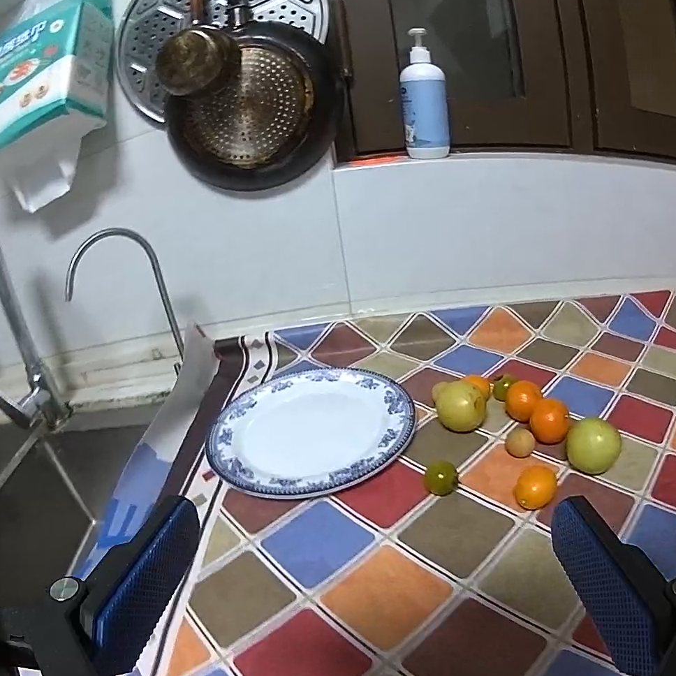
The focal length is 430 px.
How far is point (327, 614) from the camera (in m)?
0.261
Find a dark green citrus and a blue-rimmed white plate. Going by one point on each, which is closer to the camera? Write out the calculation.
Dark green citrus: at (441, 478), depth ≈ 34.3 cm
Blue-rimmed white plate: at (401, 423), depth ≈ 42.6 cm
Depths: 34.3 < 42.6
Answer: dark green citrus
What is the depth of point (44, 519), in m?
0.383
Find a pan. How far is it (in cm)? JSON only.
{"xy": [254, 112], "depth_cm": 42.4}
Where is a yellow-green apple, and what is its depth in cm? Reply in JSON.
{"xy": [460, 406], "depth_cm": 39.9}
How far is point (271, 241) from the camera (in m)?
0.552
